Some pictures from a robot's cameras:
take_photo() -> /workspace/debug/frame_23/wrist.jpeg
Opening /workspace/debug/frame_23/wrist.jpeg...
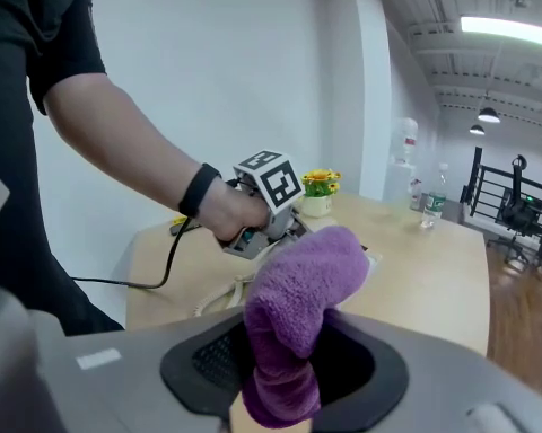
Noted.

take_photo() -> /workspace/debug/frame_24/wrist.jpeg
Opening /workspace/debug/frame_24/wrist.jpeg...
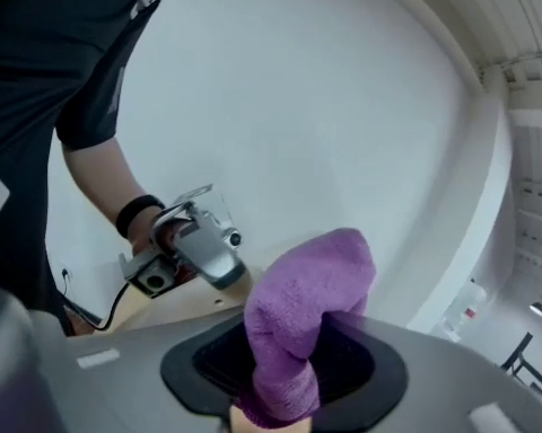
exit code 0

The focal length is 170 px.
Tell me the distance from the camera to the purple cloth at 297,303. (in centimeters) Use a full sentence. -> From the lens, the purple cloth at 297,303 is about 7.8 centimeters away.
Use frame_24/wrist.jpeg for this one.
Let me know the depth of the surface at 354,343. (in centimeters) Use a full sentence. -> The surface at 354,343 has a depth from the camera of 5.7 centimeters.
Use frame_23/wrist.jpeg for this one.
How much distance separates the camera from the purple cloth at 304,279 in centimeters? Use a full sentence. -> The camera is separated from the purple cloth at 304,279 by 8.3 centimeters.
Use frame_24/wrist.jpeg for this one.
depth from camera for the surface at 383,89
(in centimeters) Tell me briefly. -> The surface at 383,89 sits 59.1 centimeters from the camera.
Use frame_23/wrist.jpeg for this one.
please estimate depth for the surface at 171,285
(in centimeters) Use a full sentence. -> The camera is separated from the surface at 171,285 by 36.5 centimeters.
